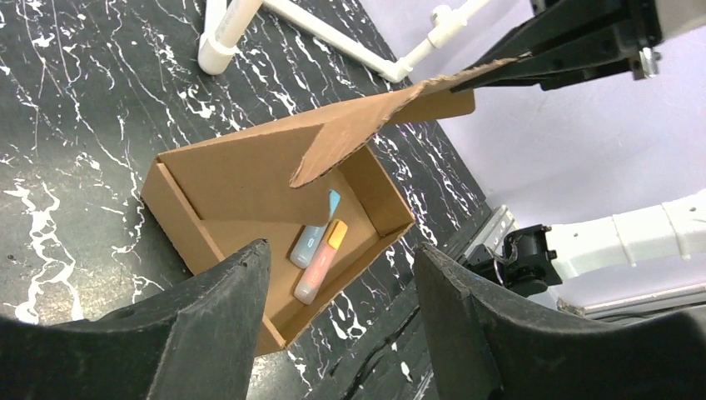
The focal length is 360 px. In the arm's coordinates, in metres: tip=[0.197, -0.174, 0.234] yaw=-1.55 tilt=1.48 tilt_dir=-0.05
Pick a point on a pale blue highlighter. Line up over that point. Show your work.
Pale blue highlighter: at (310, 239)
Where the gripper would land: (171, 339)
Error right in the image ~ 0.116 m
Error up in the image ~ 0.124 m
Image right, in the arm's axes = (cos(yaw), sin(yaw)) = (cos(-1.55), sin(-1.55)) = (0.021, -1.000)
Image up, in the arm's axes = (-sin(yaw), cos(yaw)) = (1.000, 0.021)
Move = error right * image right + error up * image up = 0.116 * (0.021, -1.000) + 0.124 * (1.000, 0.021) = (0.126, -0.113) m
Goal = tip + move = (0.197, -0.174) + (0.126, -0.113) = (0.323, -0.287) m
Distance to move = sqrt(0.126**2 + (-0.113)**2) = 0.169 m
Lined up to begin with (within 0.02 m)? 0.169 >= 0.02, so no
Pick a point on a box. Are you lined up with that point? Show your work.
Box: at (236, 187)
Where the gripper would land: (171, 339)
Error right in the image ~ -0.016 m, after correcting for the viewing angle (in raw pixels, the point is right of the landing spot)
Error up in the image ~ 0.074 m
Image right, in the arm's axes = (cos(yaw), sin(yaw)) = (cos(-1.55), sin(-1.55)) = (0.021, -1.000)
Image up, in the arm's axes = (-sin(yaw), cos(yaw)) = (1.000, 0.021)
Move = error right * image right + error up * image up = -0.016 * (0.021, -1.000) + 0.074 * (1.000, 0.021) = (0.074, 0.018) m
Goal = tip + move = (0.197, -0.174) + (0.074, 0.018) = (0.271, -0.156) m
Distance to move = sqrt(0.074**2 + 0.018**2) = 0.076 m
Lined up (within 0.02 m)? 0.076 >= 0.02, so no
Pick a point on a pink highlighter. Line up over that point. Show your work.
Pink highlighter: at (315, 272)
Where the gripper would land: (171, 339)
Error right in the image ~ 0.126 m
Error up in the image ~ 0.086 m
Image right, in the arm's axes = (cos(yaw), sin(yaw)) = (cos(-1.55), sin(-1.55)) = (0.021, -1.000)
Image up, in the arm's axes = (-sin(yaw), cos(yaw)) = (1.000, 0.021)
Move = error right * image right + error up * image up = 0.126 * (0.021, -1.000) + 0.086 * (1.000, 0.021) = (0.089, -0.124) m
Goal = tip + move = (0.197, -0.174) + (0.089, -0.124) = (0.286, -0.298) m
Distance to move = sqrt(0.089**2 + (-0.124)**2) = 0.153 m
Lined up to begin with (within 0.02 m)? 0.153 >= 0.02, so no
